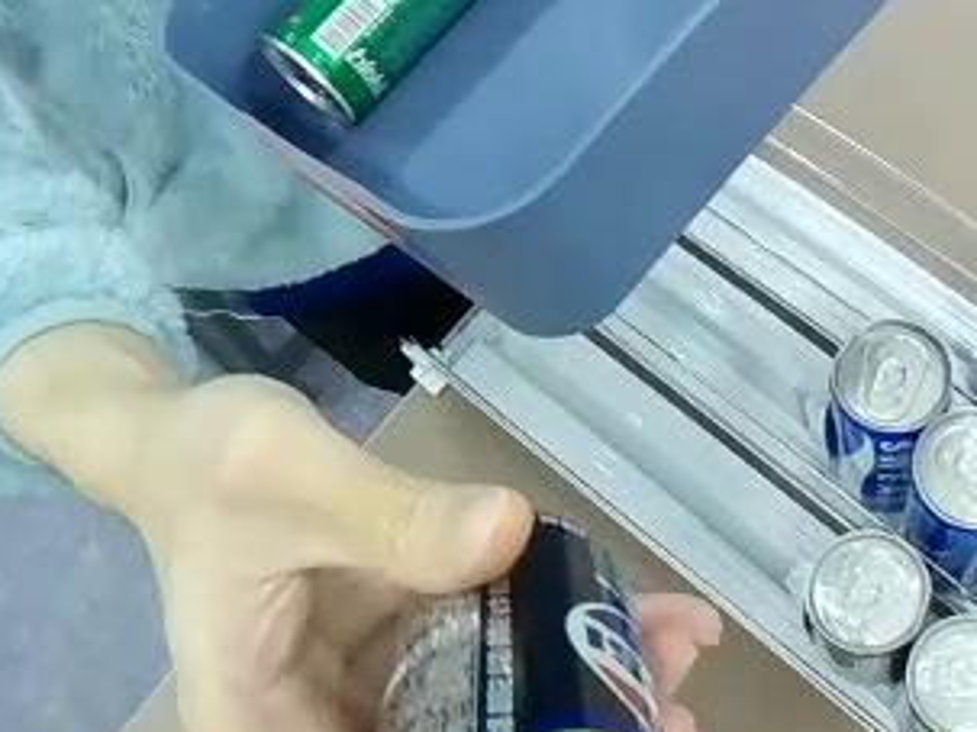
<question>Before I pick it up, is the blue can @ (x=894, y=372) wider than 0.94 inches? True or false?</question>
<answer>true</answer>
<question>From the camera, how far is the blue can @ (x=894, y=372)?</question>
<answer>47.3 centimetres</answer>
